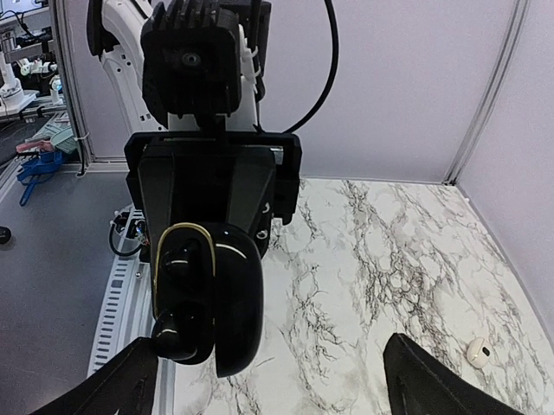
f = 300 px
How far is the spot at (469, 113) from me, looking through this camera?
The distance from the camera to the spot at (469, 113) is 66.4cm.

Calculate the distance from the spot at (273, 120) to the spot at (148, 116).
The spot at (148, 116) lies at a distance from the spot at (273, 120) of about 31.4cm.

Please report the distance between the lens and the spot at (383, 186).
The spot at (383, 186) appears at a camera distance of 69.7cm.

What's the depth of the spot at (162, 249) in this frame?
Measured from the camera, the spot at (162, 249) is 10.0cm away.

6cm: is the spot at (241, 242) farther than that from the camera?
yes

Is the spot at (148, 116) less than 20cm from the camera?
no

